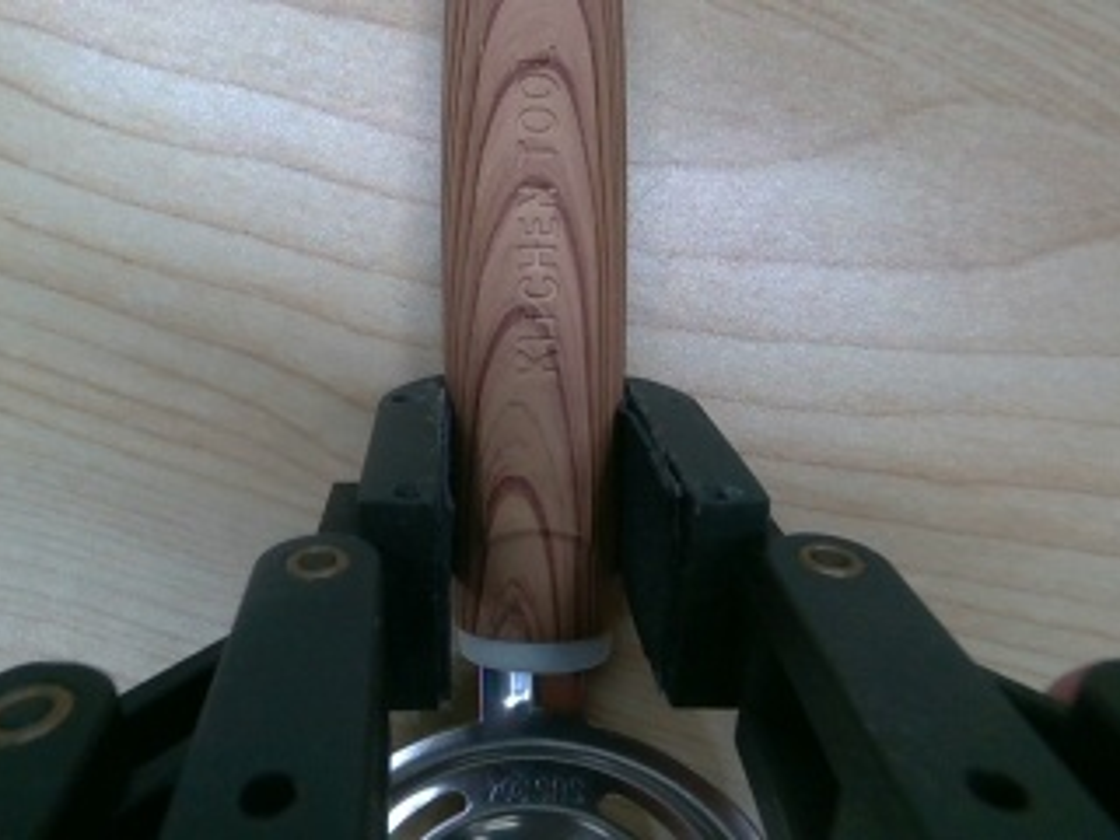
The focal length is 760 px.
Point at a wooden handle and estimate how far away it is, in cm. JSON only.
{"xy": [533, 64], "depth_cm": 8.2}
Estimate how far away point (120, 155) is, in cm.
10.6
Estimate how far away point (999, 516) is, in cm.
11.3
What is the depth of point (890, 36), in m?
0.106
